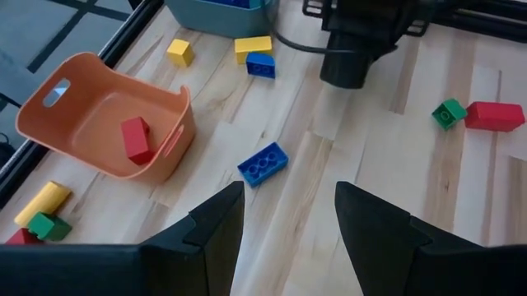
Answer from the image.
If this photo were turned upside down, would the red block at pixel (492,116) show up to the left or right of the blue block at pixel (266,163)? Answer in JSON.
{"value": "left"}
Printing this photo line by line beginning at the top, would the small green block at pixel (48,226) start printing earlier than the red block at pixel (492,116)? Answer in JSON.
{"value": "no"}
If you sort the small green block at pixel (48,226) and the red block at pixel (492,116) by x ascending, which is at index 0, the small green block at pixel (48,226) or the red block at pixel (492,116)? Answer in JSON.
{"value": "the small green block"}
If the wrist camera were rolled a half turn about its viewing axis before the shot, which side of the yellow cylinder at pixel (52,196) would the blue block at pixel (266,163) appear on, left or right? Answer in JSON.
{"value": "left"}
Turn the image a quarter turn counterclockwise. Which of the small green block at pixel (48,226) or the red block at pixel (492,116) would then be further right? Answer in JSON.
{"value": "the small green block"}
